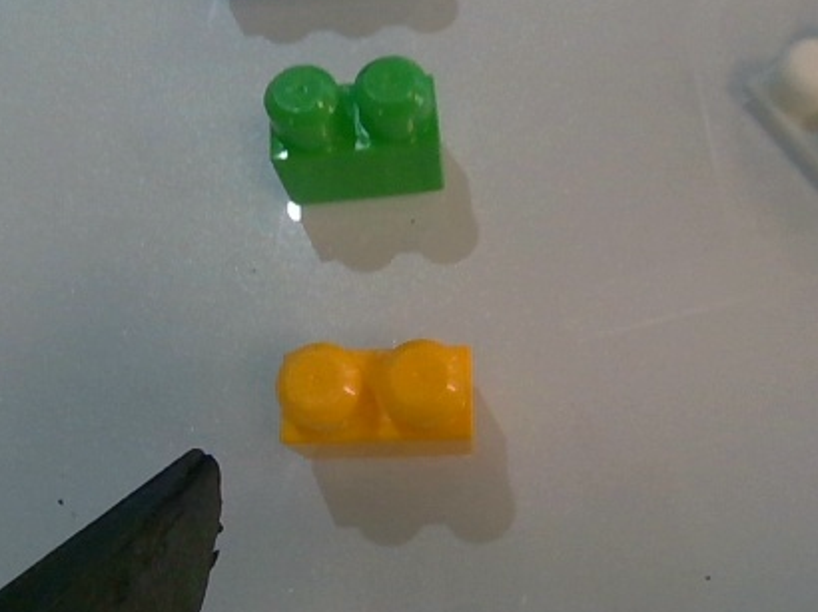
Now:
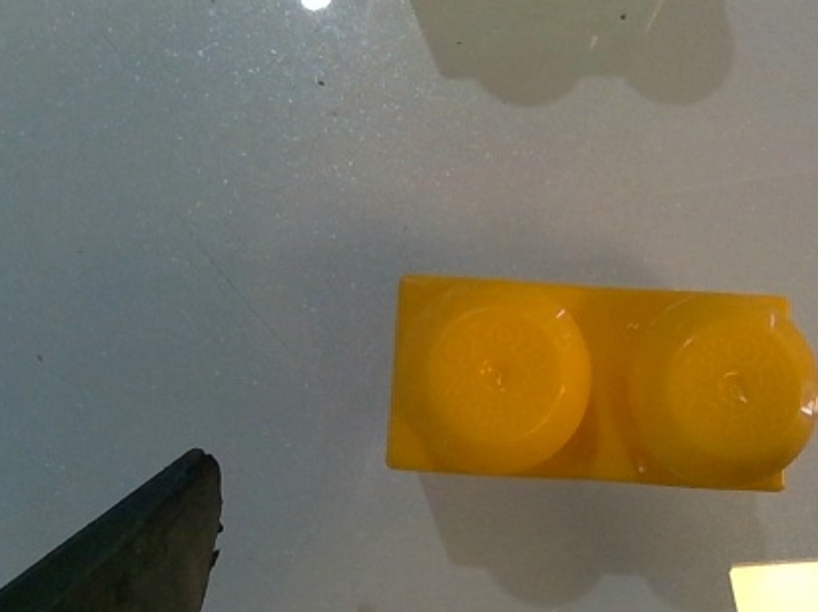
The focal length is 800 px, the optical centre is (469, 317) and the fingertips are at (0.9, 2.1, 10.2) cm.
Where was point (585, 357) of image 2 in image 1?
[355, 370]
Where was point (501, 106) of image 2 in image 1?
[353, 273]
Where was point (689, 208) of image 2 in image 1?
[457, 314]
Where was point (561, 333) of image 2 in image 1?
[344, 359]
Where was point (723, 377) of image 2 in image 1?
[413, 374]
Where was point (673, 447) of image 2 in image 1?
[396, 408]
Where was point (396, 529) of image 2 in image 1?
[306, 509]
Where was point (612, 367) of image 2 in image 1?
[380, 380]
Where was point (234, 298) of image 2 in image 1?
[209, 387]
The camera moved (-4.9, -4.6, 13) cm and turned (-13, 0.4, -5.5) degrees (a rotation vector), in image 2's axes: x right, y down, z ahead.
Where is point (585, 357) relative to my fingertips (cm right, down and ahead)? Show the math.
Match in image 1: (355, 370)
Lens distortion: small
Corrected for the turn = (355, 370) rotated by (13, -0.4, 5.5) degrees = (352, 176)
Disparity in x = 352 - 585 = -233 px
Pixels from centre = 352 - 469 = -117 px
Depth = (focal length × move right - pixels from centre × move ahead) / disparity = (800 × (-4.9) - (-117) × 13) / (-233) = (-3920 - (-1521)) / (-233) = -2399 / (-233) = 10.3 cm
Right of the camera = (x - centre x) × depth / focal length = (585 - 469) × 10.3 / 800 = 1.5 cm
Down from the camera = (y - centre y) × depth / focal length = (357 - 317) × 10.3 / 800 = 0.5 cm
From the fingertips = (right, down, depth) - fingertips = (1.5, 0.5, 10.3) - (0.9, 2.1, 10.2) = (0.6, -1.6, 0.1) cm
Between the fingers? maybe
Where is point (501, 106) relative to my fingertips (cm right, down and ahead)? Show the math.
Match in image 1: (353, 273)
Lens distortion: small
Corrected for the turn = (353, 273) rotated by (13, -0.4, 5.5) degrees = (356, 74)
Disparity in x = 356 - 501 = -145 px
Pixels from centre = 356 - 469 = -113 px
Depth = (focal length × move right - pixels from centre × move ahead) / disparity = (800 × (-4.9) - (-113) × 13) / (-145) = (-3920 - (-1469)) / (-145) = -2451 / (-145) = 16.9 cm
Right of the camera = (x - centre x) × depth / focal length = (501 - 469) × 16.9 / 800 = 0.7 cm
Down from the camera = (y - centre y) × depth / focal length = (106 - 317) × 16.9 / 800 = -4.5 cm
From the fingertips = (right, down, depth) - fingertips = (0.7, -4.5, 16.9) - (0.9, 2.1, 10.2) = (-0.2, -6.6, 6.7) cm
Between the fingers? no
